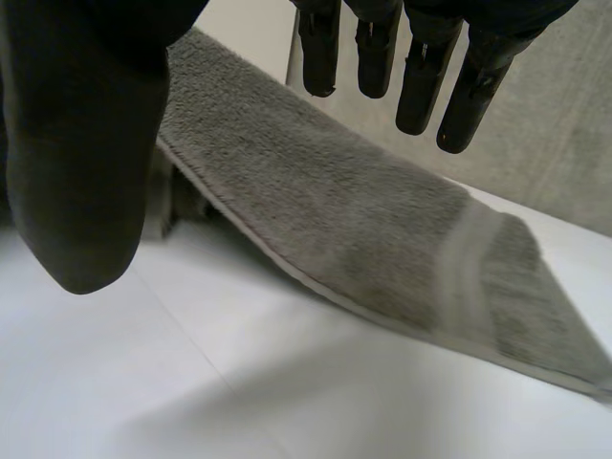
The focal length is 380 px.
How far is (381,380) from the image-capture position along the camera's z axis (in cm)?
18.8

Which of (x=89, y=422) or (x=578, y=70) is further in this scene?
(x=578, y=70)

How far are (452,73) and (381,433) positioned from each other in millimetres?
597

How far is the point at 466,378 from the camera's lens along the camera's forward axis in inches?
7.91

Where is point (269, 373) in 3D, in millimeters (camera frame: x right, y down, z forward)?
(-16, 70, 178)

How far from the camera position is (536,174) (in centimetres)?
54.5

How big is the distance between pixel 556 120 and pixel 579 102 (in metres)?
0.032

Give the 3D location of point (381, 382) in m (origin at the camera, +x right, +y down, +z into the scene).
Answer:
(0.039, 0.078, 0.186)

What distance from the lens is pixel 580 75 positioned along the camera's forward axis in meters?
0.489

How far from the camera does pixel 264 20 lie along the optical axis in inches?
30.60

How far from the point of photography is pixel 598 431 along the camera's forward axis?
0.614 feet

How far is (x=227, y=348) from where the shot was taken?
0.611 feet

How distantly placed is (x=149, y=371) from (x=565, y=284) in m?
0.348

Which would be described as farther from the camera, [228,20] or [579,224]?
[228,20]

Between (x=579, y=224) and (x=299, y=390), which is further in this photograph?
(x=579, y=224)

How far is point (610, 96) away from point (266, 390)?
55.9 cm

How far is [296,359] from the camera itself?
191 mm

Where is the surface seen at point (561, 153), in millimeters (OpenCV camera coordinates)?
(360, -101, 519)

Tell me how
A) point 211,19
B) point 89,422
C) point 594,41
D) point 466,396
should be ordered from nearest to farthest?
1. point 89,422
2. point 466,396
3. point 594,41
4. point 211,19

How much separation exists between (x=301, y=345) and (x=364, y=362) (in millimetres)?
34

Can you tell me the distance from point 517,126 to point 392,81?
234 millimetres

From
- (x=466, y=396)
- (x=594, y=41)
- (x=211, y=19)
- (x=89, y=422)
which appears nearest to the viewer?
(x=89, y=422)

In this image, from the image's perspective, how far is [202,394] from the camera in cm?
16.2
